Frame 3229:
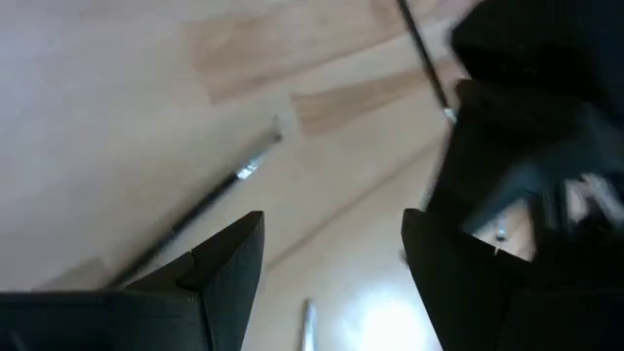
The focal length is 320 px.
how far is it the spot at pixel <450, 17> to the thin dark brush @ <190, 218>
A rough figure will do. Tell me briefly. Best guess: 11 inches.
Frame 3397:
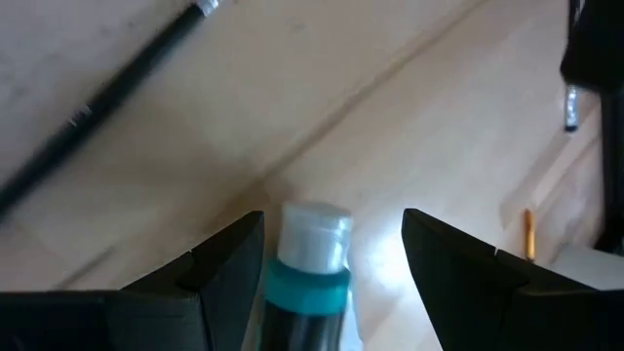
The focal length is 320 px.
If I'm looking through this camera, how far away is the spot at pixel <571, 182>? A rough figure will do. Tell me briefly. The camera is 13 inches from the spot at pixel <571, 182>.
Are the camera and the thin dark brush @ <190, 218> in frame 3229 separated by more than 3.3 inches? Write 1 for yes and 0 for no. 1
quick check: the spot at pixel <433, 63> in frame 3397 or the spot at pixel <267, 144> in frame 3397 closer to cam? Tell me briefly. That's the spot at pixel <267, 144> in frame 3397.
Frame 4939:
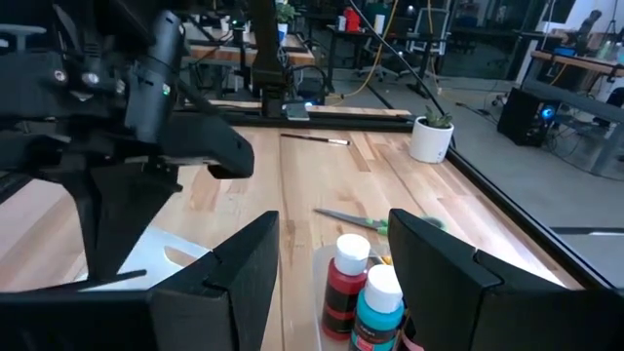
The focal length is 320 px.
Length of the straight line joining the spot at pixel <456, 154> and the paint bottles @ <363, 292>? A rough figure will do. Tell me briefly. The distance is about 20 inches.
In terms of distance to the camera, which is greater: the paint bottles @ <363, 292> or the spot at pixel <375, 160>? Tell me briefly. The spot at pixel <375, 160>.
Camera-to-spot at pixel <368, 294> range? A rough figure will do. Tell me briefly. It's 9 inches away.
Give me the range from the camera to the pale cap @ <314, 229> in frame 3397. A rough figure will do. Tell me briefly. Estimated at 4 inches.
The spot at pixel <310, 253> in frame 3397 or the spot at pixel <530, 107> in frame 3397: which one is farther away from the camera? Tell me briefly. The spot at pixel <530, 107> in frame 3397 sits farther back.
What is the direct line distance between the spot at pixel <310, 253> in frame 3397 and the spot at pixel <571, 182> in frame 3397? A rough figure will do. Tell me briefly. I'd say 14 inches.
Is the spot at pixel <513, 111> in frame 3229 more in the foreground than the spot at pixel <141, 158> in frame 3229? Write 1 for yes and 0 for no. 1
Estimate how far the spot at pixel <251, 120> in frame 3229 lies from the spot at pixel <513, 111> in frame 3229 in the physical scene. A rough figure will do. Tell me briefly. roughly 5 inches
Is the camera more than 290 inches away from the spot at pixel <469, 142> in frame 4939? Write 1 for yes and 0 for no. 0
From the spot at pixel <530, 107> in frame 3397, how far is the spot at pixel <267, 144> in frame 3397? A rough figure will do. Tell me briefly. Roughly 9 inches.
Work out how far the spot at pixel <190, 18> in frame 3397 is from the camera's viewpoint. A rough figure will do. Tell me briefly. Somewhere near 4 inches.
